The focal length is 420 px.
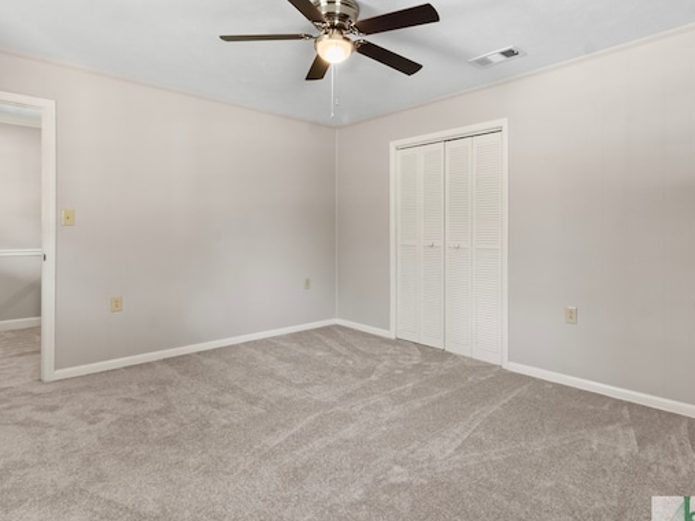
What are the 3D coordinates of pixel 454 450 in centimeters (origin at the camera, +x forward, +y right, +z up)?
(209, 53, -95)

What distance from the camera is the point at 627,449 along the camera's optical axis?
209cm

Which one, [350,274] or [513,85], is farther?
[350,274]

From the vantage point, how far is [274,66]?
3.06 m

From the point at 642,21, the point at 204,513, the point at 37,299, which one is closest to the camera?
the point at 204,513

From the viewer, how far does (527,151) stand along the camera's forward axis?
3.20 m

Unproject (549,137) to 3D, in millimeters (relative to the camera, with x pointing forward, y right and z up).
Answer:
(3072, 1476, 897)

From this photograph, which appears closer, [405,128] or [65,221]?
[65,221]

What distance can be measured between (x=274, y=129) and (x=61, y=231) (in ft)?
7.02

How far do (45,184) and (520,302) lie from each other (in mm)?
3620

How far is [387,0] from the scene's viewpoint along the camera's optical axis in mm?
2195

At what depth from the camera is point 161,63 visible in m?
3.06

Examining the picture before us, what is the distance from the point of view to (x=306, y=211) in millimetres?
4635

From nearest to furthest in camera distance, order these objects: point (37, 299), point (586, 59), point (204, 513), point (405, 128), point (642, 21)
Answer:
point (204, 513) → point (642, 21) → point (586, 59) → point (405, 128) → point (37, 299)

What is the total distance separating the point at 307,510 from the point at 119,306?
2.49 meters

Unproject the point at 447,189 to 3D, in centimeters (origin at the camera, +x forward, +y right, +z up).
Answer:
(380, 91, 64)

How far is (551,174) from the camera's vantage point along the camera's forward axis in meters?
3.07

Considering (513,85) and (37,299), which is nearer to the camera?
(513,85)

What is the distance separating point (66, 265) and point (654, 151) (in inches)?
160

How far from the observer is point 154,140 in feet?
11.6

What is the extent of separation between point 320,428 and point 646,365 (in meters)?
2.08

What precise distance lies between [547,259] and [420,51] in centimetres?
174

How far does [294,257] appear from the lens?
454 centimetres
